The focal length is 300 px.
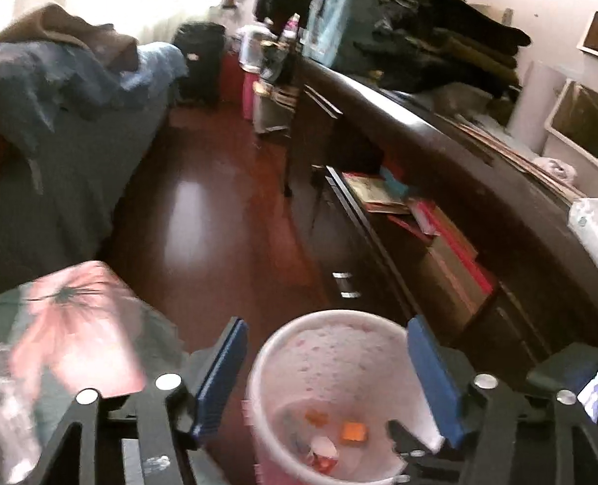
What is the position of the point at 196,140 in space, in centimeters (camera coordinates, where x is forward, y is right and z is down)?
(177.1, -66.4, -65.0)

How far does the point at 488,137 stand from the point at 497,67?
18.3 cm

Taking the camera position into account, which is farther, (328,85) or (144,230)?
(144,230)

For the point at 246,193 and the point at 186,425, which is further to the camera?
the point at 246,193

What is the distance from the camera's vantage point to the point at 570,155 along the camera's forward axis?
31.2 centimetres

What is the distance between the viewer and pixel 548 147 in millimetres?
365

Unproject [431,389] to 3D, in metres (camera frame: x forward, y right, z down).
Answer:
(0.085, 0.043, 0.050)

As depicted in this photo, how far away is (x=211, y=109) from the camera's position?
2.296m

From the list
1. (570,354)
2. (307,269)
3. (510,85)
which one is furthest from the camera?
(307,269)

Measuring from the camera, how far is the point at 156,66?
106.6cm

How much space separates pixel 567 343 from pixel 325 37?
3.128 feet

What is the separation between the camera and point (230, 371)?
0.097 m

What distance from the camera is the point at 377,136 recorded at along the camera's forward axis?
0.561 m

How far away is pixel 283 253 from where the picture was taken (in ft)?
3.648

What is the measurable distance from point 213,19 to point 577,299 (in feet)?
9.706

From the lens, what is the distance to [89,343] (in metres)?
0.185

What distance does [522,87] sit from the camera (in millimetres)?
419

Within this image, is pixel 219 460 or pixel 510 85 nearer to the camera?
pixel 510 85

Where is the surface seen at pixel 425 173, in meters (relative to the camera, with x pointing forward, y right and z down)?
(0.425, 0.193, -0.108)

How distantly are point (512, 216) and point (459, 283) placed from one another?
0.284 m

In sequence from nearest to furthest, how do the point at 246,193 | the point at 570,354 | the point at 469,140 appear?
the point at 570,354 < the point at 469,140 < the point at 246,193

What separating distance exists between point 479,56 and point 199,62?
7.514ft

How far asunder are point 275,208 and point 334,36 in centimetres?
78.5
